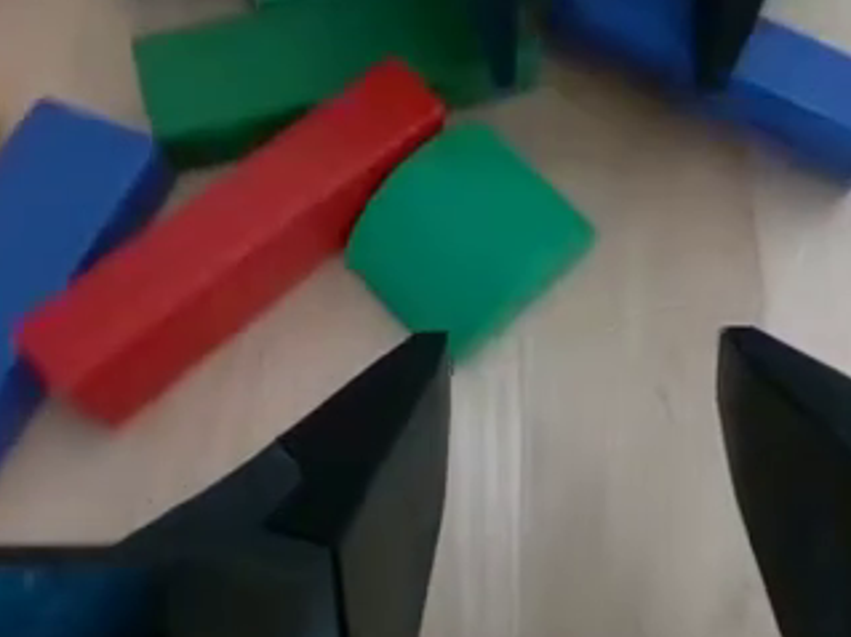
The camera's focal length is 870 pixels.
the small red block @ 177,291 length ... 0.08 meters
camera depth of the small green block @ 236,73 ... 0.16 meters
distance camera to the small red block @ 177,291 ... 0.13 meters
